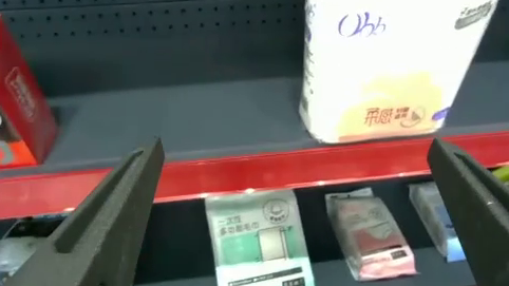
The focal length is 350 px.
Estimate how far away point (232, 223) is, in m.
0.613
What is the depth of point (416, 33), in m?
0.283
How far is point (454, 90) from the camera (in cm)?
33.3
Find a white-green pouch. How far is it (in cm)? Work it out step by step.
Position in the image: (264, 270)
Opposite edges: (214, 259), (305, 243)
Span in the image = sqrt((305 - 214)^2 + (259 - 243)^2) = 92 px
Actual span ≈ 16.3 cm
Depth = focal length * actual span / span in the image = 350 * 16.3 / 92 = 62.0 cm
